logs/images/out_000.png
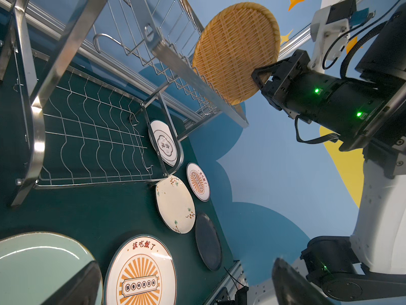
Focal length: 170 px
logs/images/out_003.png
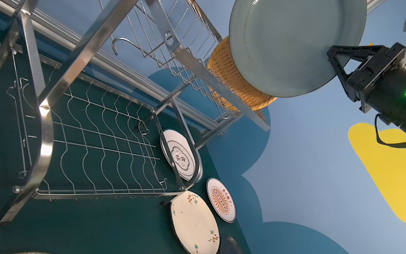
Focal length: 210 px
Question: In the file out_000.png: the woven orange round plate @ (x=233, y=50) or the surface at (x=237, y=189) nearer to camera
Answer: Of the two, the woven orange round plate @ (x=233, y=50) and the surface at (x=237, y=189), the one nearest the camera is the woven orange round plate @ (x=233, y=50).

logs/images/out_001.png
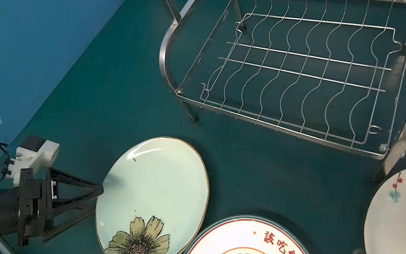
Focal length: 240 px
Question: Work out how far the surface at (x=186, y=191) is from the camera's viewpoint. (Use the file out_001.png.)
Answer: The image puts the surface at (x=186, y=191) at a depth of 0.399 meters.

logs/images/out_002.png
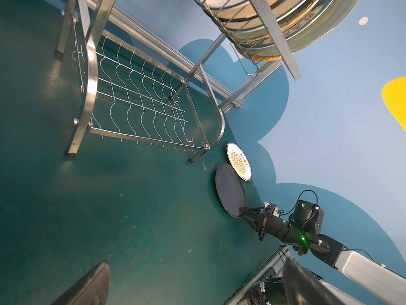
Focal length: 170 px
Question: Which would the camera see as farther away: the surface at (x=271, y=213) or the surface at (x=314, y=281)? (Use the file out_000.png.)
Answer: Of the surface at (x=271, y=213) and the surface at (x=314, y=281), the more remote from the camera is the surface at (x=271, y=213).

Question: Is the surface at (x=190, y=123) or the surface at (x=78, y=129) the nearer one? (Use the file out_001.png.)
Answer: From the camera's viewpoint, the closer of the surface at (x=190, y=123) and the surface at (x=78, y=129) is the surface at (x=190, y=123).

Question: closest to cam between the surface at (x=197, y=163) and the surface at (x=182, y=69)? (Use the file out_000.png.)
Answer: In the depth comparison of the surface at (x=197, y=163) and the surface at (x=182, y=69), the closer one is the surface at (x=182, y=69).

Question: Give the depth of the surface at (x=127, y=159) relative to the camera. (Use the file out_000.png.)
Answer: The camera is separated from the surface at (x=127, y=159) by 0.461 meters.

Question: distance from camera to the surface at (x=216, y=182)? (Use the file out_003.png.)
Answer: The image puts the surface at (x=216, y=182) at a depth of 0.777 meters.

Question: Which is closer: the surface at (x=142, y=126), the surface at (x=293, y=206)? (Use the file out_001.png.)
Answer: Out of the surface at (x=142, y=126) and the surface at (x=293, y=206), closest to the camera is the surface at (x=293, y=206).

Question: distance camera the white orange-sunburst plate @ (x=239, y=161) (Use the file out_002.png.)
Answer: The white orange-sunburst plate @ (x=239, y=161) is at a depth of 0.733 meters.

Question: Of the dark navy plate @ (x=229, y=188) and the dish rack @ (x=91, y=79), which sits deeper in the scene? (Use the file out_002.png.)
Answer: Between the dark navy plate @ (x=229, y=188) and the dish rack @ (x=91, y=79), the one lying at greater depth is the dark navy plate.

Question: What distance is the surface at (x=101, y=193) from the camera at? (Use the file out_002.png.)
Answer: The image puts the surface at (x=101, y=193) at a depth of 0.284 meters.

